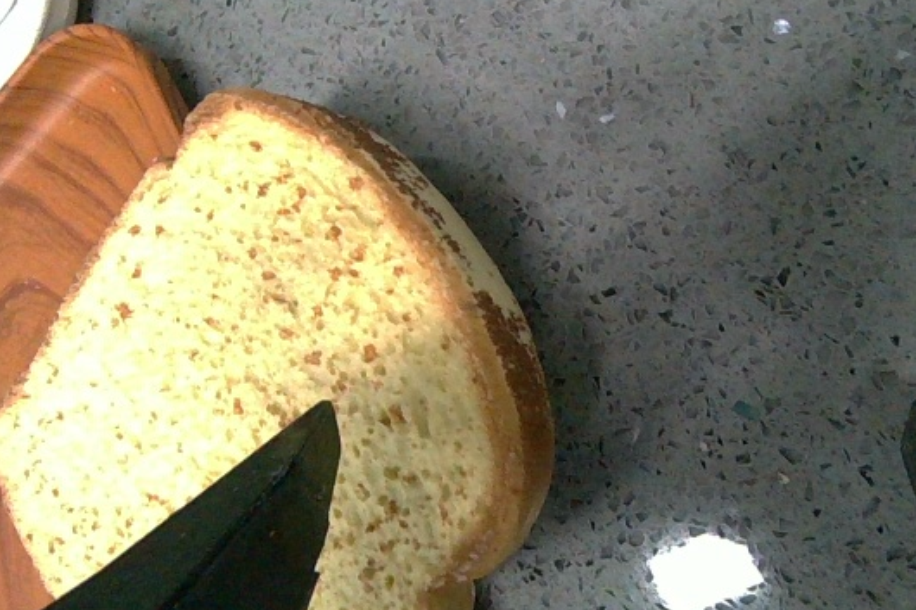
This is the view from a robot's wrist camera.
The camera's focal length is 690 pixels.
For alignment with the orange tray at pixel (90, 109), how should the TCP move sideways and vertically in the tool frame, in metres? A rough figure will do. Left by 0.14 metres, up by 0.01 metres
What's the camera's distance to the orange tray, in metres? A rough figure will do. 0.19 metres
